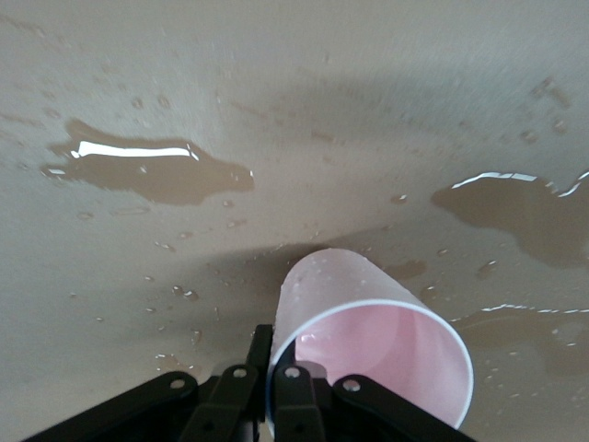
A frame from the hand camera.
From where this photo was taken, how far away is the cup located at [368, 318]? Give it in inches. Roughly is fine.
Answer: About 9 inches.
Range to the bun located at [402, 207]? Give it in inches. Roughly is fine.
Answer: Can't see any bun.
